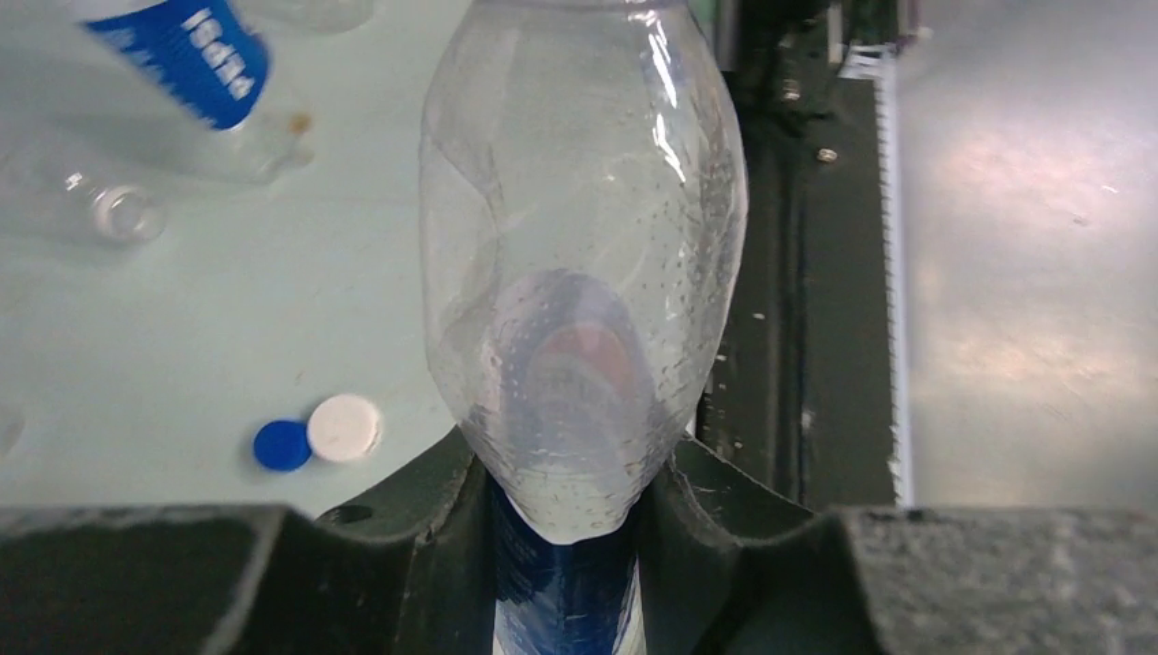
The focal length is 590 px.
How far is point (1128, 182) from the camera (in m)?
0.424
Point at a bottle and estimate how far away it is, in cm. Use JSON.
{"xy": [70, 197], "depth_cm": 33.5}
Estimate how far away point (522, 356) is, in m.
0.077
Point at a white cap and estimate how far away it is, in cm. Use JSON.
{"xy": [343, 429], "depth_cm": 34.0}
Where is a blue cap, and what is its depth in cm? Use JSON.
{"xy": [283, 450], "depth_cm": 33.5}
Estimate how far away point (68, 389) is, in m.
0.346
